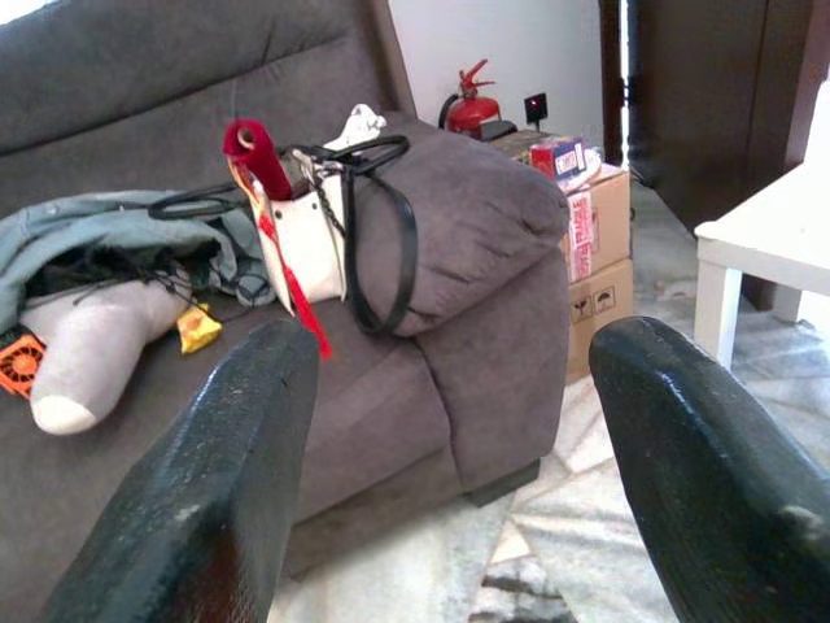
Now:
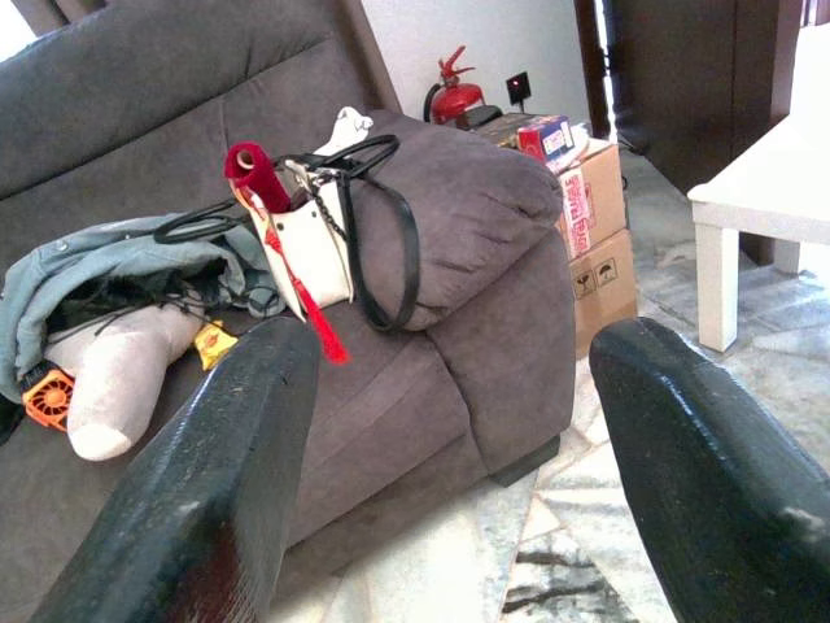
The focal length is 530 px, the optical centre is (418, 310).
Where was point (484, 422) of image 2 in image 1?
[464, 438]
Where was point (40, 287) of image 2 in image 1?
[24, 249]
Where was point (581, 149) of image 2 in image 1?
[593, 173]
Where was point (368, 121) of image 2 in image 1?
[382, 121]
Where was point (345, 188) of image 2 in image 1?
[349, 184]
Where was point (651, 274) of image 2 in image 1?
[649, 307]
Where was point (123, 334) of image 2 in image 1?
[103, 306]
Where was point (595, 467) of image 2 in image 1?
[573, 496]
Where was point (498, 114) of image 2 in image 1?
[513, 130]
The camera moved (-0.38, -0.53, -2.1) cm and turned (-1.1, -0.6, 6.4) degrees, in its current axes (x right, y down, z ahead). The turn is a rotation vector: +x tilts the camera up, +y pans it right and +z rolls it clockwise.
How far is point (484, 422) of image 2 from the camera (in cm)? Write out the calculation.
Match in image 1: (464, 438)
Lens distortion: small
Without the rotation = (464, 438) rotated by (1.1, 0.6, -6.4) degrees = (483, 421)
Disparity in x = 483 - 484 = -1 px, too small to triangulate
Depth ≈ 84.5 cm
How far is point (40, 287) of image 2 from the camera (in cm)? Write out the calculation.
Match in image 1: (24, 249)
Lens distortion: small
Without the rotation = (24, 249) rotated by (1.1, 0.6, -6.4) degrees = (27, 283)
Disparity in x = 27 - 40 = -13 px
Pixels from centre = 27 - 418 = -391 px
Depth = (focal length * move right - pixels from centre * move ahead) / disparity = (530 * (-0.38) - (-391) * (-2.1)) / (-13) = (-201.4 - 821.1) / (-13) = -1022.5 / (-13) = 78.7 cm
